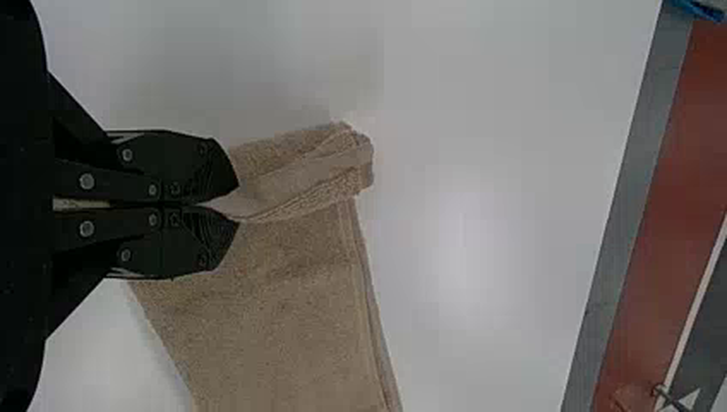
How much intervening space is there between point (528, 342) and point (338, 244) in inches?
12.44

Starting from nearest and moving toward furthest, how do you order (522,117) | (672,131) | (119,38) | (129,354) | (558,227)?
(119,38) < (129,354) < (522,117) < (558,227) < (672,131)

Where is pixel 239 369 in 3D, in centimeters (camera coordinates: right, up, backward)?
(-10.6, -14.1, -31.4)

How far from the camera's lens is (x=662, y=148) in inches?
71.08

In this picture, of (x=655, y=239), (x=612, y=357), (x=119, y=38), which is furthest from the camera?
(x=612, y=357)

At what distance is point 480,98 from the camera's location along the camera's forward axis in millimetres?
316

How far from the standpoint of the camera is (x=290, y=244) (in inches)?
11.36

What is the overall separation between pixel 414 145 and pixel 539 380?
40.5 centimetres

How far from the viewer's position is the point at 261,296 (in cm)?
29.4

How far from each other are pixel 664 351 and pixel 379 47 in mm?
3414

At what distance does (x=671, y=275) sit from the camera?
229.3 centimetres

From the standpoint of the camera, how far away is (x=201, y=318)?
287 millimetres

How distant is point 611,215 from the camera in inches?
71.68

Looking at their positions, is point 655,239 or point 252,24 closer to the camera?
point 252,24

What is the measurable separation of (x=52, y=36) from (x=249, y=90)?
104 mm

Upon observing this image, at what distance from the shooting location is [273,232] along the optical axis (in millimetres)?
279

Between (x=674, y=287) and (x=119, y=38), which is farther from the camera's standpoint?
(x=674, y=287)

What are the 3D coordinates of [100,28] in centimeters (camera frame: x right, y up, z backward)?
(-14.6, 9.7, -20.3)

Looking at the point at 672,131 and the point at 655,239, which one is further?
the point at 655,239

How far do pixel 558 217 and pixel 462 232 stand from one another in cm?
12.5

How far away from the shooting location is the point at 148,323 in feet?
0.917

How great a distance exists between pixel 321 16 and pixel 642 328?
298.0 cm

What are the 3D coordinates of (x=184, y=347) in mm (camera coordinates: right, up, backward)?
(-141, -113, -291)
